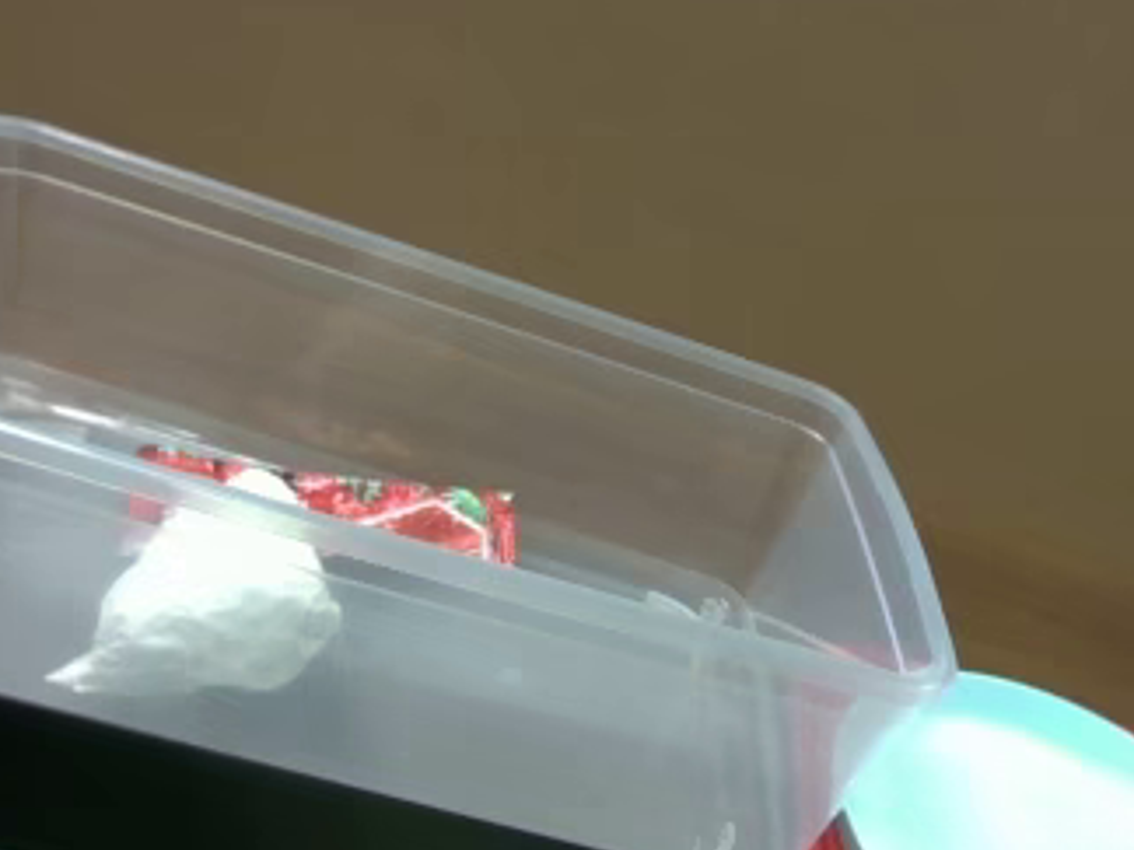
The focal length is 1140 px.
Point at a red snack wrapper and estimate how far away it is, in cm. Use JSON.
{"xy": [460, 519], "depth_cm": 41.9}
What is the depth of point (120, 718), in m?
0.27
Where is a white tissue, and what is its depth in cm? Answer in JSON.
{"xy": [218, 613], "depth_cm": 25.7}
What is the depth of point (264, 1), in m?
0.52
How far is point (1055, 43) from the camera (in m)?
0.53
